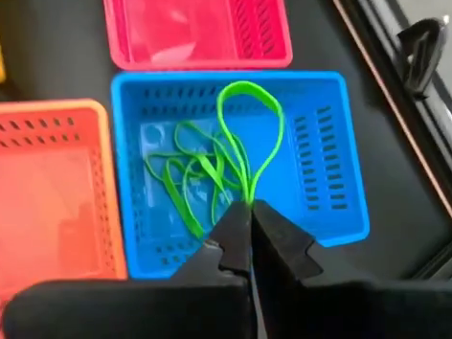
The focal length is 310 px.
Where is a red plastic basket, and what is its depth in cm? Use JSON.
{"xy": [174, 32], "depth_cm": 24.2}
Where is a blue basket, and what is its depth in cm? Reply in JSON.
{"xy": [310, 186], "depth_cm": 24.6}
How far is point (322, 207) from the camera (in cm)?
23.6
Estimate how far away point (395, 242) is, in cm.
27.8
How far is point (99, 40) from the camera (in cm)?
22.7
